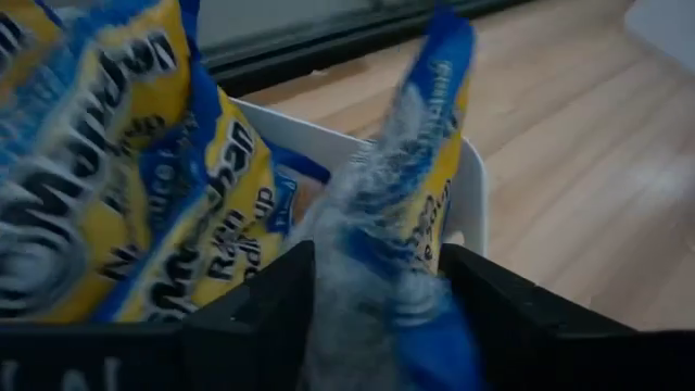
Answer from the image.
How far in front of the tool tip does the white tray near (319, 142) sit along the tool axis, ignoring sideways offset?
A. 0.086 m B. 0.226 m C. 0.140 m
A
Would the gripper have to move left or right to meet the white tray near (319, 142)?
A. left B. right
A
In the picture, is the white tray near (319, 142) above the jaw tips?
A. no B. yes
B
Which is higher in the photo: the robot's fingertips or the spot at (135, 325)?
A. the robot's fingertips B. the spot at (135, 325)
A
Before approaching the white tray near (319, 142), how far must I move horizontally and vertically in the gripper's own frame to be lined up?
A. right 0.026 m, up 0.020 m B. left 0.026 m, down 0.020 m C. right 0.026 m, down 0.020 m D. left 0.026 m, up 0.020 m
D
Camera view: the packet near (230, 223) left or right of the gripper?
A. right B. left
B
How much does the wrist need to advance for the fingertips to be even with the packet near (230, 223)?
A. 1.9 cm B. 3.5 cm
B
